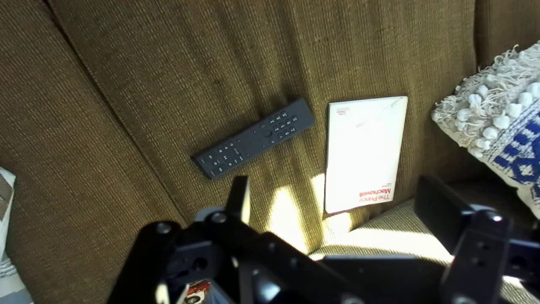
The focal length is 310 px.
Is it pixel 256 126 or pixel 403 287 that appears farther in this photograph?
pixel 256 126

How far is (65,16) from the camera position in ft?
1.11

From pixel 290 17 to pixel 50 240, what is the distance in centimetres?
44.3

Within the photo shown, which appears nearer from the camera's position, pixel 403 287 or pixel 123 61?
pixel 403 287

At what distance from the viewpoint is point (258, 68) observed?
40.1 cm

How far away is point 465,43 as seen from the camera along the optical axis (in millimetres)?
469

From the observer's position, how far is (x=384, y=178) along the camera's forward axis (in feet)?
1.71

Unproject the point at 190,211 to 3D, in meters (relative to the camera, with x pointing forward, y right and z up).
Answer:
(0.474, -0.127, -0.090)

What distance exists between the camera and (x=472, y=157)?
21.60 inches

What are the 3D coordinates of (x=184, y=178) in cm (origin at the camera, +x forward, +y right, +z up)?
(44.9, -12.8, -3.7)

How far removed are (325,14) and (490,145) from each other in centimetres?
29.5

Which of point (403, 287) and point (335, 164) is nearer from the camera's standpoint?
point (403, 287)

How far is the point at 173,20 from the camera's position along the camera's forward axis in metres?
0.36

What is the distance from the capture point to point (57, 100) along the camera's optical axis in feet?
1.20

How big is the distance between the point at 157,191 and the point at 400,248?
1.248ft

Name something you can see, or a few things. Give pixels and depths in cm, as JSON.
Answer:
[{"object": "black remote", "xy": [255, 139], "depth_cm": 42.9}, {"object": "white book", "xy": [365, 156], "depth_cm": 49.4}]

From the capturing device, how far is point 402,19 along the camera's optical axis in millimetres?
423

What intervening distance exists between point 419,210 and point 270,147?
296 mm
